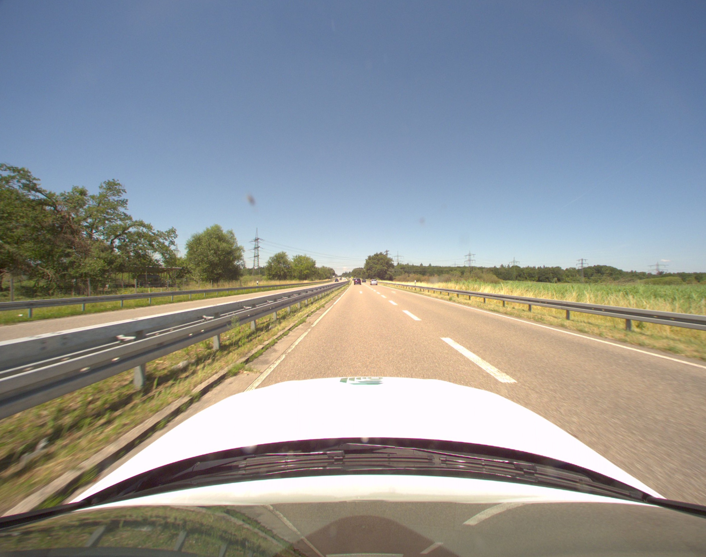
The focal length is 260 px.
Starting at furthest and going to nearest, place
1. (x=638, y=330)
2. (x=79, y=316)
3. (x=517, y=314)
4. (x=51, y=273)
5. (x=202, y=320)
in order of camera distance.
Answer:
(x=51, y=273) > (x=79, y=316) > (x=517, y=314) > (x=638, y=330) > (x=202, y=320)

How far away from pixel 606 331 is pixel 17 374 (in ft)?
35.3

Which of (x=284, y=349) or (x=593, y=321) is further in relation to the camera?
(x=593, y=321)

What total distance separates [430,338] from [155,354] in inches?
220

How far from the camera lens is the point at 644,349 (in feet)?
18.4

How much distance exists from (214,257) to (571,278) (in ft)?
222

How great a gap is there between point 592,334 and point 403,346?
541 cm

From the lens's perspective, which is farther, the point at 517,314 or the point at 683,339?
the point at 517,314

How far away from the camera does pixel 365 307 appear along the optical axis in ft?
47.2

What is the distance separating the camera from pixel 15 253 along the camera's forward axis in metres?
26.5

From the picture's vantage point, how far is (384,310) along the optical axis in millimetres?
13059

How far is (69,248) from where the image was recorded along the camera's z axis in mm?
28435

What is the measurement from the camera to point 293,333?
761cm

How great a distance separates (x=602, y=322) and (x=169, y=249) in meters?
48.3

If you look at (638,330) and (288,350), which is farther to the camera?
(638,330)

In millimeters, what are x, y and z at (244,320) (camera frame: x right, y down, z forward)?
(-2705, 1023, 6306)

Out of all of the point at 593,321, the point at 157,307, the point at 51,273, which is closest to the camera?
the point at 593,321

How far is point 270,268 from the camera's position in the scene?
78104mm

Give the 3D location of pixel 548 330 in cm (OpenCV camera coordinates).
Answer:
(559, 153, 773)

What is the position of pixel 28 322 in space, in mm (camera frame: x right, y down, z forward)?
(-12478, 1687, 9996)

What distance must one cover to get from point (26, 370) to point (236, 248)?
4930cm

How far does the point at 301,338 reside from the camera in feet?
22.6

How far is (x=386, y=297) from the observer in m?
21.2
